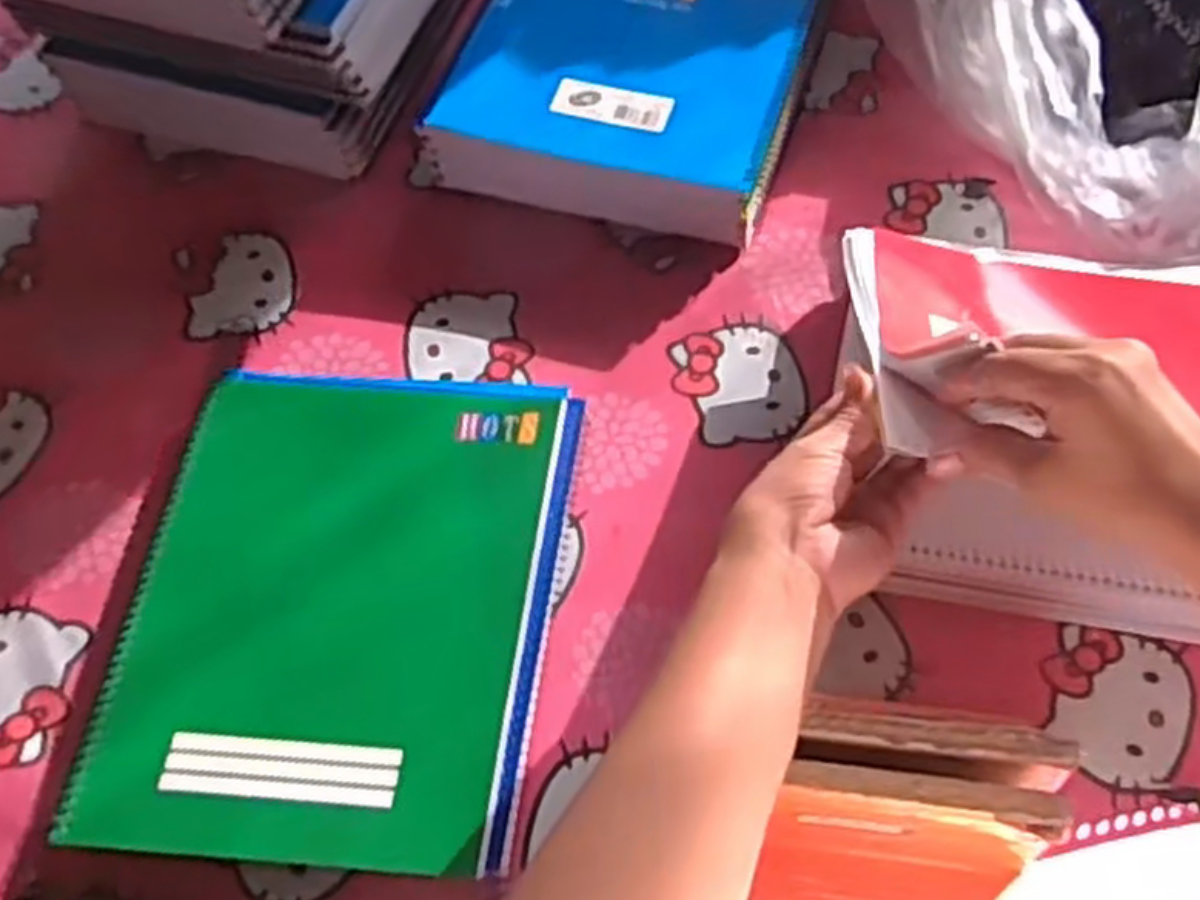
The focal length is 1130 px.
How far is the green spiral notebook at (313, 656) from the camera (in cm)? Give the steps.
Edges: (48, 840), (581, 404)
True size ≈ 35.5 cm
Size in pixels = sqrt((581 - 48)^2 + (840 - 404)^2) = 689 px
Distance from the camera = focal length * true size / size in pixels = 1130 * 35.5 / 689 = 58.2 cm
